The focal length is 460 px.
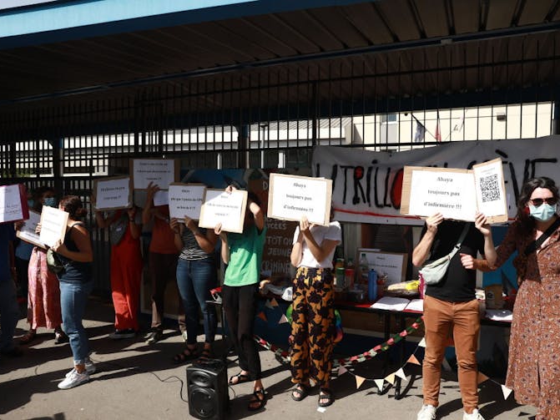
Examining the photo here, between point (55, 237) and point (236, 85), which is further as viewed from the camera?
point (236, 85)

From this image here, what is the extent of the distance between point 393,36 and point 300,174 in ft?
6.48

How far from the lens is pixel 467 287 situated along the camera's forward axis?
3830mm

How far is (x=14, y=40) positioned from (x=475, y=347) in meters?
5.64

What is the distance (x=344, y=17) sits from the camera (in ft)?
15.1

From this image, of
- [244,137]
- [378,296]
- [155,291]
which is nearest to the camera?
[378,296]

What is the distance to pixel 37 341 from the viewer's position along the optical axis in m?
6.30

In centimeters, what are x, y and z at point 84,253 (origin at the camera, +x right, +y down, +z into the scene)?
(-207, 46, 486)

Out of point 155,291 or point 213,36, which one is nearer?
point 213,36

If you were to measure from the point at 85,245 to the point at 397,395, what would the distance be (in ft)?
11.7

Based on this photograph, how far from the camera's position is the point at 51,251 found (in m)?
4.86

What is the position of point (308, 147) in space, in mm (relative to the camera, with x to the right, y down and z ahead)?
(371, -818, 6031)

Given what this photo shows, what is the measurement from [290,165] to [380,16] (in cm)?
1182

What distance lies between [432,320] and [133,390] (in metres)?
3.12

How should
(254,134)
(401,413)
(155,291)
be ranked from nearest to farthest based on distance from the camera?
(401,413) → (155,291) → (254,134)

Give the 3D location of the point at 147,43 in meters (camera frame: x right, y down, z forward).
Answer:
(-1.57, -1.98, 5.44)

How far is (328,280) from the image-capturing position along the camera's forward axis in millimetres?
4337

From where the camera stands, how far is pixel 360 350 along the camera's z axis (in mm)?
5619

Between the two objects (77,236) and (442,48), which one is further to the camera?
(442,48)

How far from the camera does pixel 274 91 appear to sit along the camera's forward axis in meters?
8.27

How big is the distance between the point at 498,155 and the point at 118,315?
17.3ft

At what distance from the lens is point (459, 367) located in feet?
12.9

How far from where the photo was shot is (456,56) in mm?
6137
